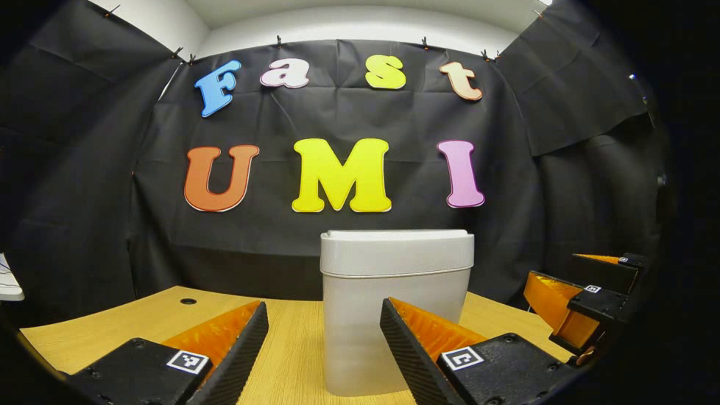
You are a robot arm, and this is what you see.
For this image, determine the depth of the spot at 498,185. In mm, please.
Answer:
It's 867 millimetres away.
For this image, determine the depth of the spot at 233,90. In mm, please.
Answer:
It's 844 millimetres away.
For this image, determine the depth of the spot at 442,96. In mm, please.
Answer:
It's 915 millimetres away.
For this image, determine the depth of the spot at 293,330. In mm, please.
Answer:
It's 491 millimetres away.
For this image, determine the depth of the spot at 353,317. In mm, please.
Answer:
It's 238 millimetres away.
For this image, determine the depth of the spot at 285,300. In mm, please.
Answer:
It's 714 millimetres away.
